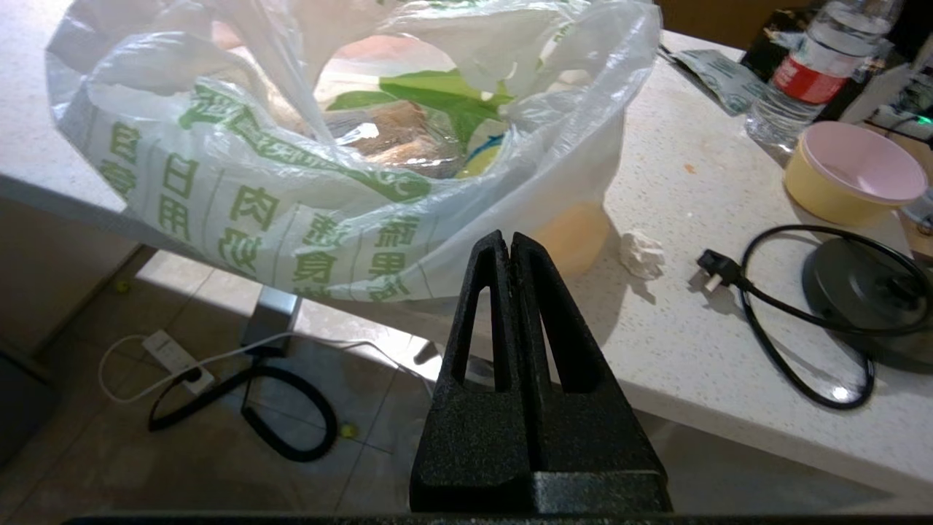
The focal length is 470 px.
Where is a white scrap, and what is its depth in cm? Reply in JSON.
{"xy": [639, 252], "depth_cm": 42.3}
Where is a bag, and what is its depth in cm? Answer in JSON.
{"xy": [329, 223], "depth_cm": 31.4}
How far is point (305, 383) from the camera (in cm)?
117.5
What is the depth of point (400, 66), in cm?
51.4
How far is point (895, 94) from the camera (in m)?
0.581
